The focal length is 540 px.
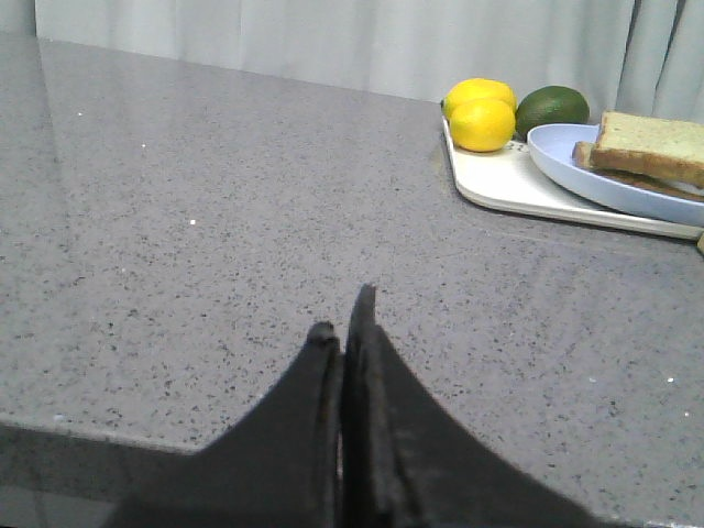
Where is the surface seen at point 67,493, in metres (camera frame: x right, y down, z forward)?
(-0.112, 0.099, 0.213)

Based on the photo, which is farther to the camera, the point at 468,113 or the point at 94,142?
the point at 468,113

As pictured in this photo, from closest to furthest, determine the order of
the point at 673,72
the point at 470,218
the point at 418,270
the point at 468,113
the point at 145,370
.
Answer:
the point at 145,370 → the point at 418,270 → the point at 470,218 → the point at 468,113 → the point at 673,72

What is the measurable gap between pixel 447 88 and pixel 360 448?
72.9 cm

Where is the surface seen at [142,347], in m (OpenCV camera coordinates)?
(-0.097, 0.049, 0.249)

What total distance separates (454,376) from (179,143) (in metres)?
0.341

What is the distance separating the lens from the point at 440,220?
1.363 feet

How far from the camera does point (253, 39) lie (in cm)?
74.7

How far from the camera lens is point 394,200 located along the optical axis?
43.9 centimetres

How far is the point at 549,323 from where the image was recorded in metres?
0.310

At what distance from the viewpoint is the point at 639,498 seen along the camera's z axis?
0.212 meters

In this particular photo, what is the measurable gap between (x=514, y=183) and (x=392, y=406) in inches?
18.17

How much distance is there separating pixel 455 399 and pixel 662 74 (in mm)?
674

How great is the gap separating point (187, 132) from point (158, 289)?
266 millimetres

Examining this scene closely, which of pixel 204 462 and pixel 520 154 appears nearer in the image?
pixel 204 462

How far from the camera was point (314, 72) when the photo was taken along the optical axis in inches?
30.07

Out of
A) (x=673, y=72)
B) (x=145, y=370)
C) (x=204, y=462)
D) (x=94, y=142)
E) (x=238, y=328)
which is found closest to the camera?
(x=204, y=462)

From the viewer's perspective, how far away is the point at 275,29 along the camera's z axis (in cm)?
73.8

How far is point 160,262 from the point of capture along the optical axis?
312 millimetres

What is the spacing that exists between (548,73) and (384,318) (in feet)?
1.912

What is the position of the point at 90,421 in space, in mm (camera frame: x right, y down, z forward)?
(-101, 70, 209)

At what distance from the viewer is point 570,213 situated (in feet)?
1.423

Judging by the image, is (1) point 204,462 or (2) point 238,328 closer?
(1) point 204,462
